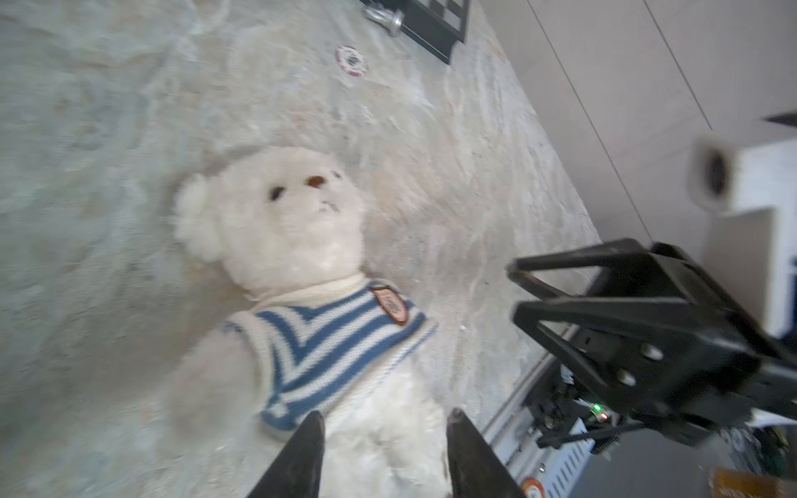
Along the gripper's pointing direction, would the striped sweater at (330, 336) lie beyond a 20 cm advance? Yes or no?
no

Is the striped sweater at (330, 336) leftward or rightward of the gripper? Tell me briefly.
Left, no doubt.

Report fingertip-to-chest badge at (391, 303) range. Roughly is fine. Tell me briefly.
approx 13 cm

